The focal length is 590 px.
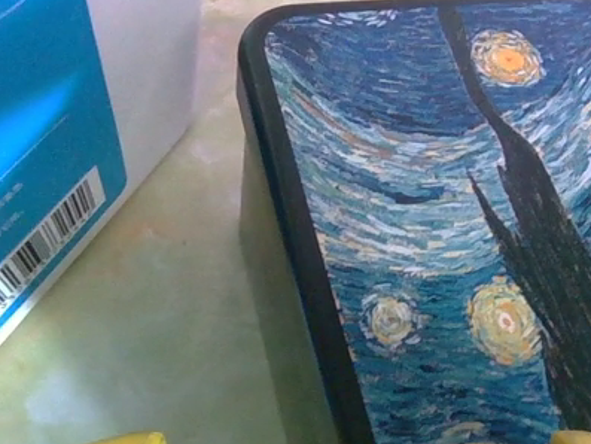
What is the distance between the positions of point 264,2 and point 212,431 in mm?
171

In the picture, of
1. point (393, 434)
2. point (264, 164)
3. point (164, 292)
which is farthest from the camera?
point (164, 292)

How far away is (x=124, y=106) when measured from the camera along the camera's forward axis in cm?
15.6

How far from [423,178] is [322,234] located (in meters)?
0.024

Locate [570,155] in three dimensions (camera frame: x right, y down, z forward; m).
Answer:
(0.058, -0.014, 0.119)

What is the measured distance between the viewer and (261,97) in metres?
0.120

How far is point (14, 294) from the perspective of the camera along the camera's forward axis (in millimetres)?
156

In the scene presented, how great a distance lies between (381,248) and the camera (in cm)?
10.5

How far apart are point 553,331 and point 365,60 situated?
0.067 m

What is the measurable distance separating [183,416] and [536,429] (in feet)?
0.354

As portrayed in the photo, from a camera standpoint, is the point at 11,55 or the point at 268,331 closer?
the point at 11,55

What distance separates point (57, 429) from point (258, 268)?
74 millimetres

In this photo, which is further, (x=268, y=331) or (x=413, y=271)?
(x=268, y=331)

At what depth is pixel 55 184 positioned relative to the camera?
14.4cm

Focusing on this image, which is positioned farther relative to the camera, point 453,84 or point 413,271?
point 453,84

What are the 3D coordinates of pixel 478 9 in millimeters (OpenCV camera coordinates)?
(44, -50, 137)

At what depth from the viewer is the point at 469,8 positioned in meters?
0.137

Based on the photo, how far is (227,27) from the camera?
0.239 m

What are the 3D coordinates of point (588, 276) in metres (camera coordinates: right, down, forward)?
(0.056, 0.010, 0.107)

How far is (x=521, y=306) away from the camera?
102 millimetres

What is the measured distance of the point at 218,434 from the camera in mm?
169

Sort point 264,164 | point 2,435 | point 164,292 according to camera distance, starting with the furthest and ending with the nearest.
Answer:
point 164,292 → point 2,435 → point 264,164

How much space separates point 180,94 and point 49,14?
0.079m
